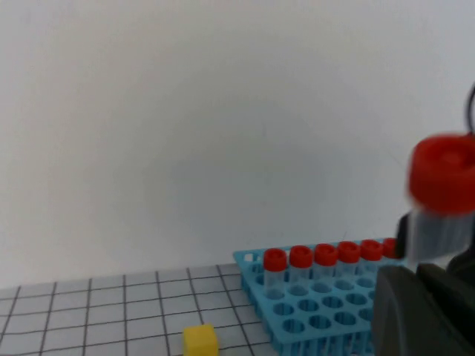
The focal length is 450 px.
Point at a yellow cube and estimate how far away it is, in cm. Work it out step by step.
Location: (201, 341)
Opposite edges: (183, 340), (217, 340)
Size in pixels = 217 − 183 = 34 px
Real size ≈ 3.8 cm
Distance from the camera = focal length × real size ÷ size in pixels = 450 × 3.8 ÷ 34 = 50.3 cm
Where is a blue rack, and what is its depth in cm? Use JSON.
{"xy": [334, 308], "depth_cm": 57.7}
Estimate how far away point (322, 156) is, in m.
0.722
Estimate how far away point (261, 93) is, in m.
0.659
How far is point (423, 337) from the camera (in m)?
0.077
